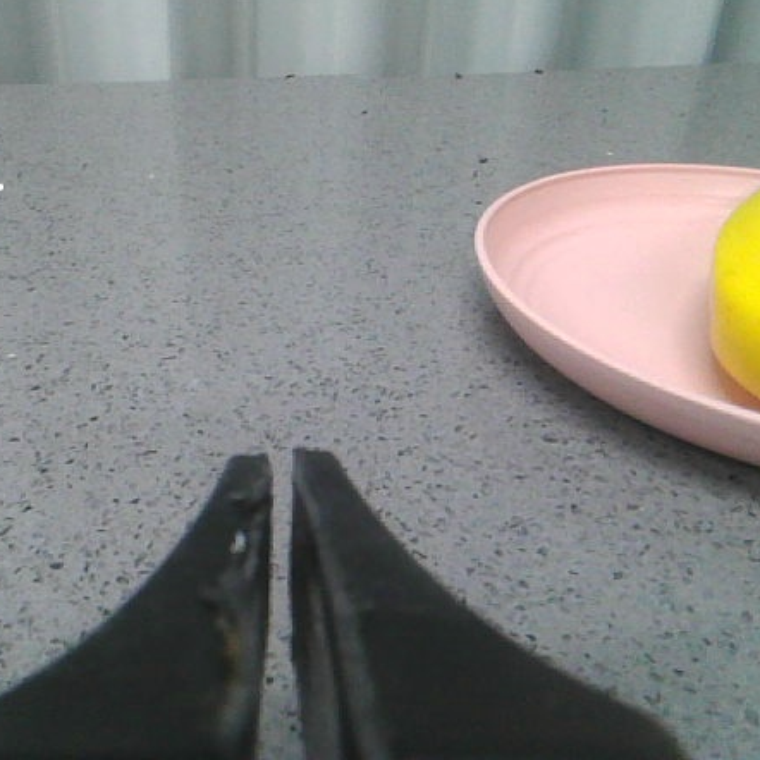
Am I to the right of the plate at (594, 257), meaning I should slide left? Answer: No
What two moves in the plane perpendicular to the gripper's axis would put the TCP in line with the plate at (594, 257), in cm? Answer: Right by 12.2 centimeters, down by 2.1 centimeters
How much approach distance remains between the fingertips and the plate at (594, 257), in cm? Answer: 20.8 centimeters
